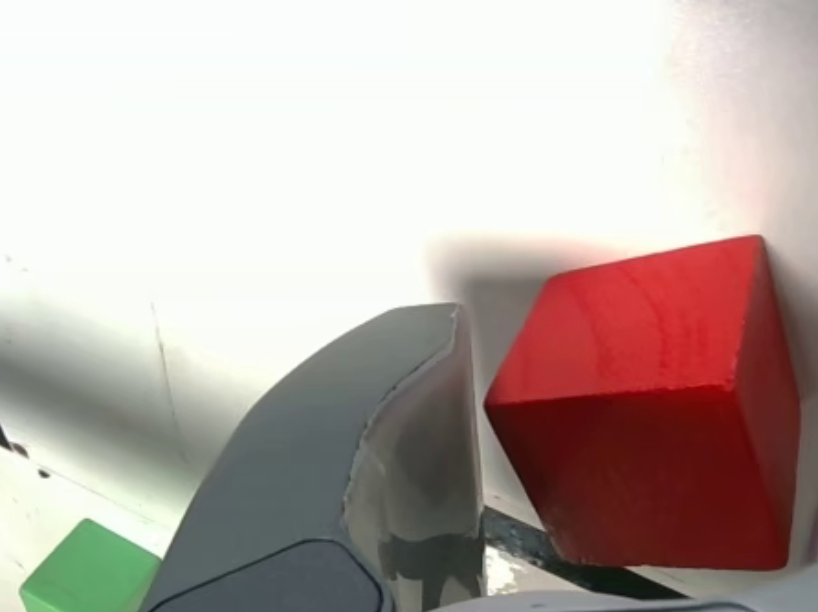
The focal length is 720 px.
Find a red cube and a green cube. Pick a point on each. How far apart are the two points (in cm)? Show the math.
Red cube: at (659, 404), depth ≈ 9.9 cm
Green cube: at (90, 585), depth ≈ 30.3 cm
Difference across the image ≈ 20.4 cm
Depth difference = 30.3 - 9.9 = 20.4 cm
Distance = √(difference across the image² + depth difference²) = √(20.4² + 20.4²) = 28.8 cm
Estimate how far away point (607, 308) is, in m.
0.119
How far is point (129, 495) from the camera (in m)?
0.287
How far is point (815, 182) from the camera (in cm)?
11.1
